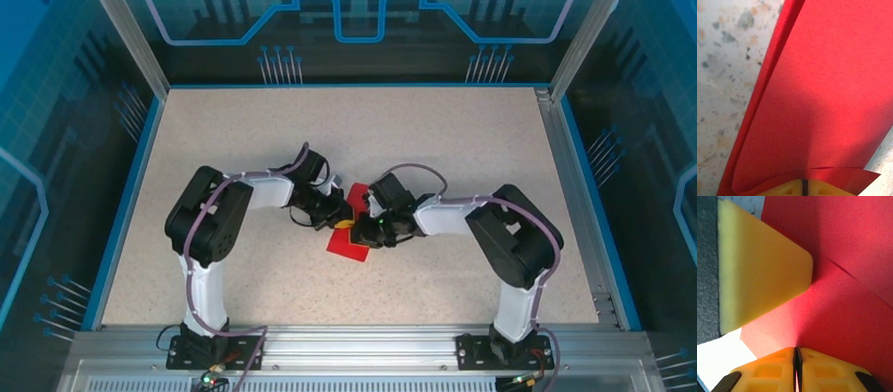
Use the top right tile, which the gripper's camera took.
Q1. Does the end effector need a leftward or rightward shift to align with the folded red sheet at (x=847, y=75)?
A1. For alignment with the folded red sheet at (x=847, y=75), the direction of travel is right.

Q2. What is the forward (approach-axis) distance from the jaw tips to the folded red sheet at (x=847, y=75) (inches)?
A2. In the pointing direction, the distance still to close between the jaws and the folded red sheet at (x=847, y=75) is 0.4 inches.

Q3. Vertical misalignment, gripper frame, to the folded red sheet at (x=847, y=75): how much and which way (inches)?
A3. In the wrist view, the vertical jog that puts the tool tip in line with the folded red sheet at (x=847, y=75) is 1.9 inches up.

